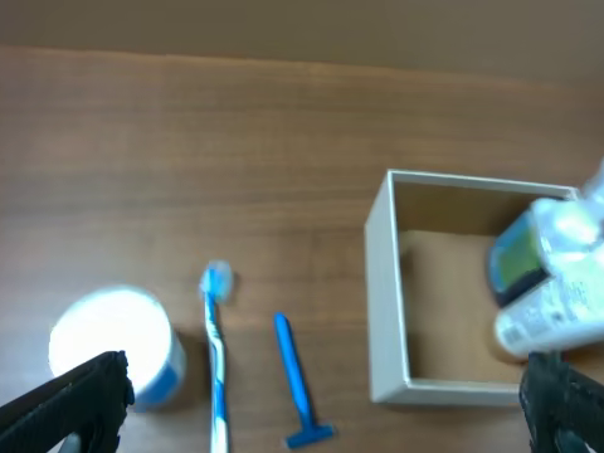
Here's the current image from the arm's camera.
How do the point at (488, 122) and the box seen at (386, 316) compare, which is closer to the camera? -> The box seen at (386, 316).
